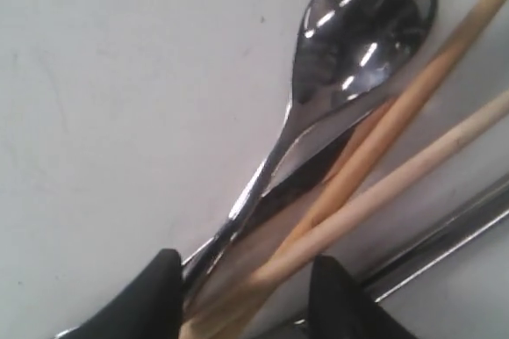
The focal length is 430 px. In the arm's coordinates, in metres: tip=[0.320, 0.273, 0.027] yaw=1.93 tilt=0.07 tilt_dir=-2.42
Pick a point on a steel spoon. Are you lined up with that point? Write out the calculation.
Steel spoon: at (356, 43)
Spot straight below the gripper: (246, 308)
Offset right in the image ≈ 0.027 m
Offset up in the image ≈ 0.071 m
Image right, in the arm's axes = (cos(yaw), sin(yaw)) = (cos(1.93), sin(1.93)) = (-0.352, 0.936)
Image up, in the arm's axes = (-sin(yaw), cos(yaw)) = (-0.936, -0.352)
Move = offset right × image right + offset up × image up = 0.027 × (-0.352, 0.936) + 0.071 × (-0.936, -0.352) = (-0.076, 0.000) m
Goal = tip + move = (0.320, 0.273) + (-0.076, 0.000) = (0.244, 0.273) m
Length of the move = √((-0.076)² + 0.000²) = 0.076 m
Lined up (within 0.02 m)? 0.076 ≥ 0.02, so no
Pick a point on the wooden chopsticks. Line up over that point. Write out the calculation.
Wooden chopsticks: at (382, 140)
Spot straight below the gripper: (246, 308)
Offset right in the image ≈ 0.035 m
Offset up in the image ≈ 0.047 m
Image right, in the arm's axes = (cos(yaw), sin(yaw)) = (cos(1.93), sin(1.93)) = (-0.352, 0.936)
Image up, in the arm's axes = (-sin(yaw), cos(yaw)) = (-0.936, -0.352)
Move = offset right × image right + offset up × image up = 0.035 × (-0.352, 0.936) + 0.047 × (-0.936, -0.352) = (-0.056, 0.016) m
Goal = tip + move = (0.320, 0.273) + (-0.056, 0.016) = (0.264, 0.289) m
Length of the move = √((-0.056)² + 0.016²) = 0.058 m
Lined up before the move (within 0.02 m)? 0.058 ≥ 0.02, so no
